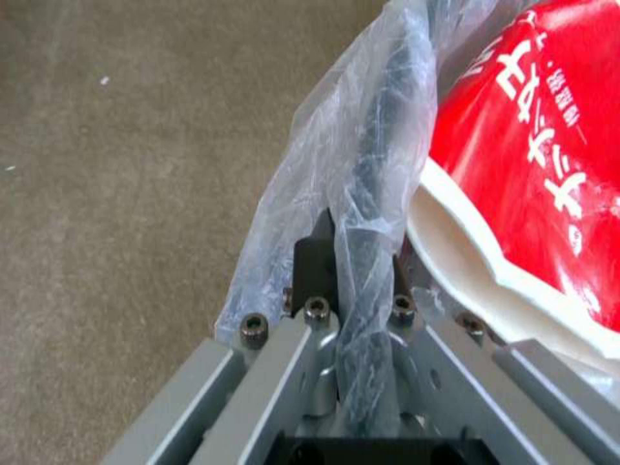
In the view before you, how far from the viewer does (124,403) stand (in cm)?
35.7

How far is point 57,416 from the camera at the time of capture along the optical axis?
1.119 feet

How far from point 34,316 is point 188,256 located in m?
0.177

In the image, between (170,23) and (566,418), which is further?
(170,23)

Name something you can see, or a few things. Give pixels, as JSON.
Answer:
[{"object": "carton", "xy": [516, 162]}]

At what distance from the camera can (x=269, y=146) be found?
0.507 meters

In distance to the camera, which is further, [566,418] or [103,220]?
[103,220]

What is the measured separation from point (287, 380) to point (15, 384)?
0.428 metres

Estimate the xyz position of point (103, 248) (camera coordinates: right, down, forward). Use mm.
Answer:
(-266, 12, 405)

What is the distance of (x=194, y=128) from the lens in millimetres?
489

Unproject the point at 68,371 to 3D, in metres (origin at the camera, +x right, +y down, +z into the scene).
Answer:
(-0.275, 0.116, 0.356)

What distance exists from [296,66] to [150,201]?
310mm

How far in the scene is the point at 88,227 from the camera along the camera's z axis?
409mm

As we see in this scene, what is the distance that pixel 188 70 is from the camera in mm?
522

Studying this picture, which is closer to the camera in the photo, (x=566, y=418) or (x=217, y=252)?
(x=566, y=418)

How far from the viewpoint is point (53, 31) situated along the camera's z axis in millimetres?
494

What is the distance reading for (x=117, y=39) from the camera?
0.513 metres

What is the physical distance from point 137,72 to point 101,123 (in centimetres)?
8.8
